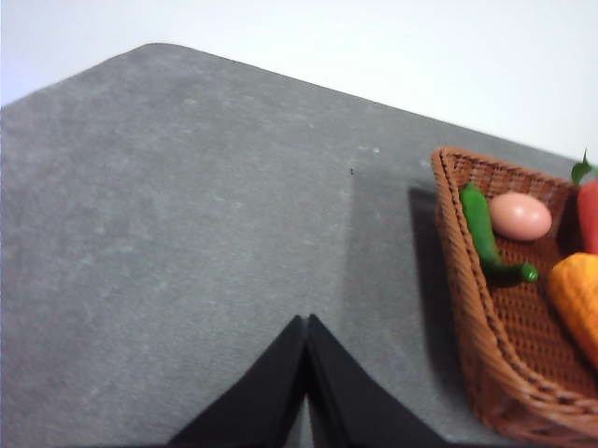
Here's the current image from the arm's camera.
Compute the lateral displacement of the basket @ <466, 307> from the center of the fingertips. [centimeters]
Answer: 8.9 right
Would the gripper still be short of the corn @ <577, 303> after advancing 40 centimeters in the direction it points?
Answer: No.
Left or right: which way must the jaws travel to line up with the corn @ <577, 303>?
Answer: right
Please estimate how far the basket @ <466, 307> lies ahead of the gripper tips along its pointing axis. [centimeters] Just the number.
Answer: 10.2
